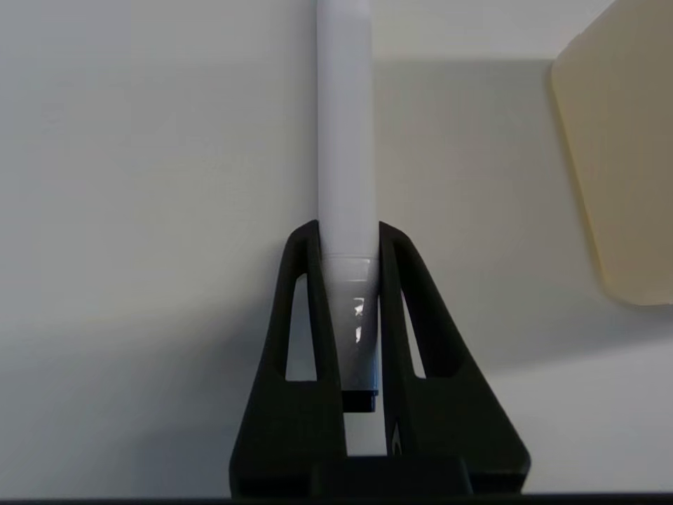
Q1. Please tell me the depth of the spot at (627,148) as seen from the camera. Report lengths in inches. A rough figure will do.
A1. Maybe 5 in.

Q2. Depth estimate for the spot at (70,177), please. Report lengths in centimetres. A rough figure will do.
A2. About 13 cm from the camera.

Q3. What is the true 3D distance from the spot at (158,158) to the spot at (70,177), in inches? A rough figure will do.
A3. Just about 1 in.

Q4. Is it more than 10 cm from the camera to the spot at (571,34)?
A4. yes

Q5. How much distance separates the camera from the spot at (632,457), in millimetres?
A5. It's roughly 150 mm from the lens.

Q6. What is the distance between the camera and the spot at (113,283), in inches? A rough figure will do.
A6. It's about 5 in away.

